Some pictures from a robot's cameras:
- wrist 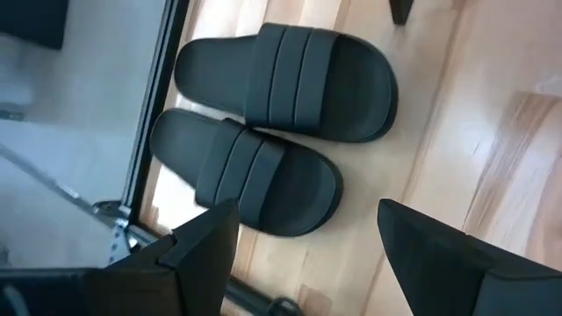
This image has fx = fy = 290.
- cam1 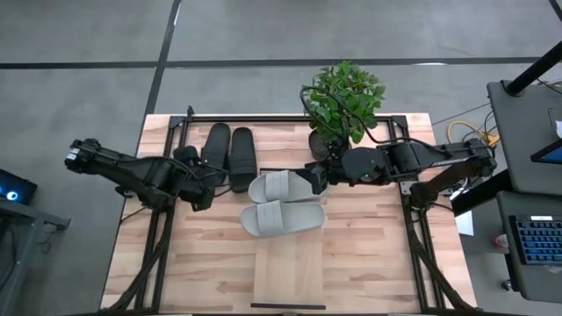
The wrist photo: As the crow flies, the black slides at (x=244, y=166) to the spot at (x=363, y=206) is 13.0cm.
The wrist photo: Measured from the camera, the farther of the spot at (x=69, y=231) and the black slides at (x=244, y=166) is the spot at (x=69, y=231).
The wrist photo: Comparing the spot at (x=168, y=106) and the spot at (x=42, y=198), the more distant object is the spot at (x=42, y=198).
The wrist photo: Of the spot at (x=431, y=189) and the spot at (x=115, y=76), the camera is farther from the spot at (x=115, y=76).
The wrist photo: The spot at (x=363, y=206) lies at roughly 29.6cm from the camera.
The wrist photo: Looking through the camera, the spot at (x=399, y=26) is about 28.8cm away.
